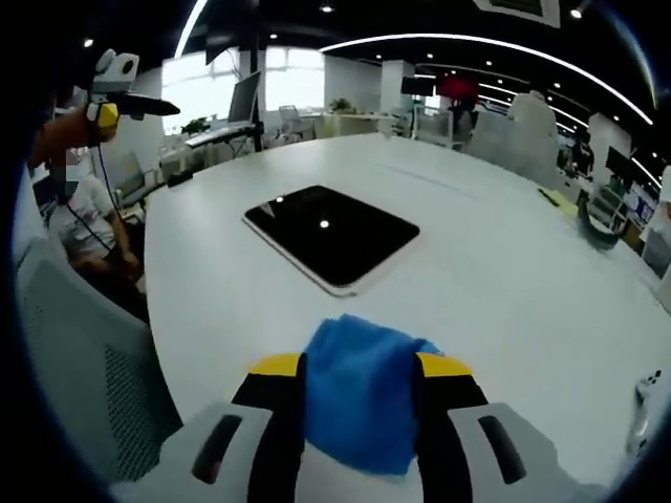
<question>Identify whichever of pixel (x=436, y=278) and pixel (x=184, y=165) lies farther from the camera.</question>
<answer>Pixel (x=184, y=165)</answer>
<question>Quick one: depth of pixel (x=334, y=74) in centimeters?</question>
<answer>~433.8 centimetres</answer>
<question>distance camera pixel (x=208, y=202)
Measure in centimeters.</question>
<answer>~37.6 centimetres</answer>
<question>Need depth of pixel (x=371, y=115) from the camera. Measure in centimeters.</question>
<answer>~349.4 centimetres</answer>
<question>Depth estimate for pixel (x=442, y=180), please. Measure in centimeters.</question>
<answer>~48.6 centimetres</answer>
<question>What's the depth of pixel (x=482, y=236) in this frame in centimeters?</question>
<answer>~29.4 centimetres</answer>
